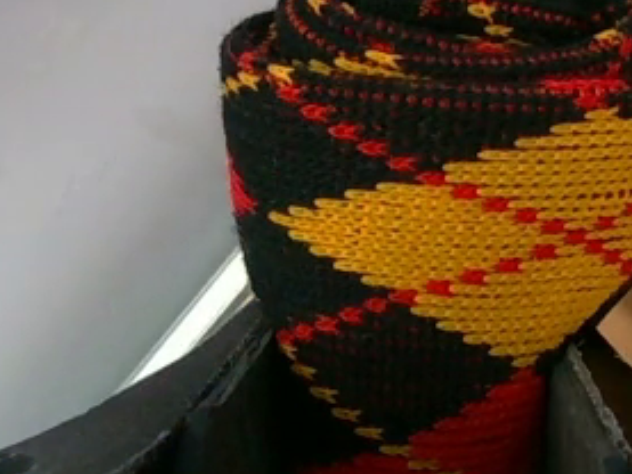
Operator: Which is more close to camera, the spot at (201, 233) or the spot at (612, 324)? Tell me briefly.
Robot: The spot at (612, 324) sits closer.
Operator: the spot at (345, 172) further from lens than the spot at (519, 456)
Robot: no
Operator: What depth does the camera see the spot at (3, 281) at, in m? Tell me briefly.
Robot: I'd estimate 0.287 meters.
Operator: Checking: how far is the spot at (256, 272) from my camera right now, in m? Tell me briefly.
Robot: That's 0.117 meters.
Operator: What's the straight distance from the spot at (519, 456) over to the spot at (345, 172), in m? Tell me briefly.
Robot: It comes to 0.049 meters.
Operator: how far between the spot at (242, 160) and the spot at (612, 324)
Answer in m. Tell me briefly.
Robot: Roughly 0.145 meters in a straight line.
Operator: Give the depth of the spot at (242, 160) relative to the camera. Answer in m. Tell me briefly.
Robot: 0.110 meters.
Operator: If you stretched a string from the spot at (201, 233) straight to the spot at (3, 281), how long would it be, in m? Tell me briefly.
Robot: Around 0.067 meters.
